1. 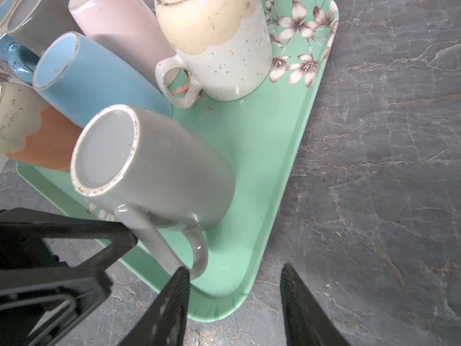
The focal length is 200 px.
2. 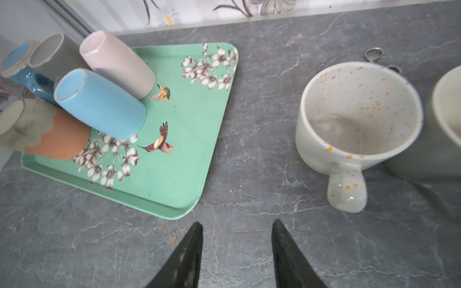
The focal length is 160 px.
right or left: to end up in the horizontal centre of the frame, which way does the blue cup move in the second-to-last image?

right

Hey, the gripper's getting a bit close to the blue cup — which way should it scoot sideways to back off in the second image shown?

right

